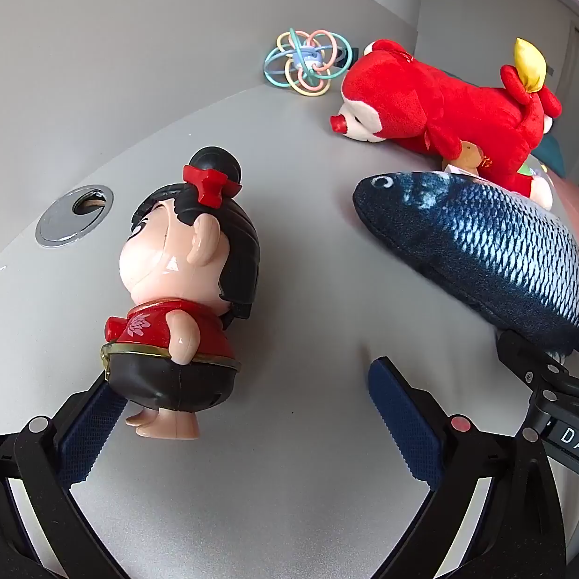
For a viewer looking at a mirror reflection of this photo, which item sits on the left-hand side, the red plush toy or the plastic doll? -> the red plush toy
If this photo were flipped vertically, which side of the plastic doll would the red plush toy appear on, right or left? -> right
Suppose a depth sensor's output is colored so far things are bright and near things are dark. Which of the red plush toy or the plastic doll shows up darker? -> the plastic doll
